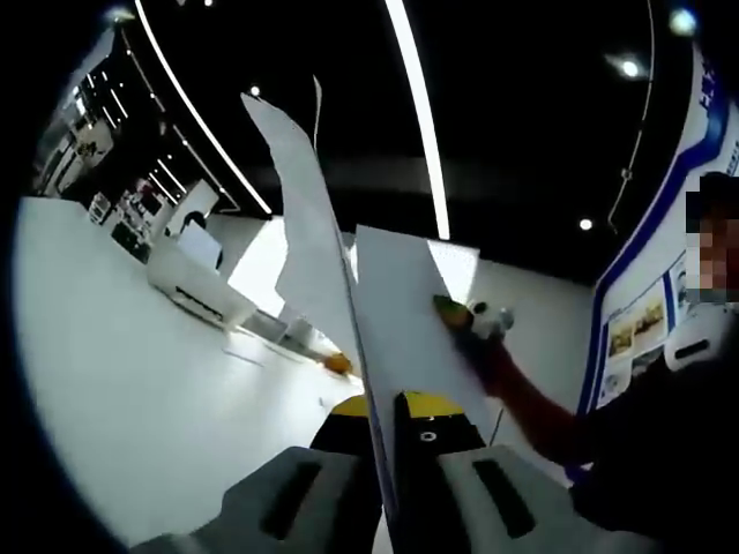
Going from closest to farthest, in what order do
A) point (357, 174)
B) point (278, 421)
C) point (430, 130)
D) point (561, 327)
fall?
point (278, 421) < point (430, 130) < point (561, 327) < point (357, 174)

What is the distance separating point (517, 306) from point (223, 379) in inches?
107.52

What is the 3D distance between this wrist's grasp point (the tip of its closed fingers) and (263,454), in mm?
159

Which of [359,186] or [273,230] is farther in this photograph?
[273,230]

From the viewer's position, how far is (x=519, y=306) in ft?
7.972

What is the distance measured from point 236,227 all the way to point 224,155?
2348 mm

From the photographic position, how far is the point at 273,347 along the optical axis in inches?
40.73

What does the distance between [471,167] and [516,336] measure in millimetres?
1824

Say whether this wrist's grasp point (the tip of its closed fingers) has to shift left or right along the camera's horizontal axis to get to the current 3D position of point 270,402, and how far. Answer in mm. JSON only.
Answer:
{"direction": "left", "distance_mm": 185}

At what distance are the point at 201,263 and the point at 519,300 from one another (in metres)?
2.783

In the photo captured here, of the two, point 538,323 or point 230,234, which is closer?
point 538,323

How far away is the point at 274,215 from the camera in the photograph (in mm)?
4585

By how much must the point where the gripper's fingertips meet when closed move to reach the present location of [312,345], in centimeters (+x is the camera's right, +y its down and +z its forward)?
(-81.4, 66.5, 228.6)

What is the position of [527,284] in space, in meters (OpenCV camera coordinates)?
(1.605, 0.078, 2.532)

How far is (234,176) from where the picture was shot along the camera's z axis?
3.900 meters

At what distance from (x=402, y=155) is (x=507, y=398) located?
2.668 metres

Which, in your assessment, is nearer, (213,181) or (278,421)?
(278,421)

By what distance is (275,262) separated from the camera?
3.797 m

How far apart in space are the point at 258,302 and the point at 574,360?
430.7 centimetres

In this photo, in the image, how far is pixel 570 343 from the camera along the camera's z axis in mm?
2018

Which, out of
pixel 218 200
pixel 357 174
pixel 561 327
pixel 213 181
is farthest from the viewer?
pixel 218 200

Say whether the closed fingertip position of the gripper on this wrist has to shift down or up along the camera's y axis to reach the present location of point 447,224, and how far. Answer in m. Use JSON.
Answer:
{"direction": "up", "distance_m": 0.642}

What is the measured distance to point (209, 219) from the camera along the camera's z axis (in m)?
5.583

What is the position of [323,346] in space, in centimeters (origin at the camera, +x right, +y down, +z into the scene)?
(-70.9, 74.2, 248.3)

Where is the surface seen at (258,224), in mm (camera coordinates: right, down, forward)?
(-2837, -1147, 4612)

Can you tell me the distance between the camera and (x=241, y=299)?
29.67 inches

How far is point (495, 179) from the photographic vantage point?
88.31 inches
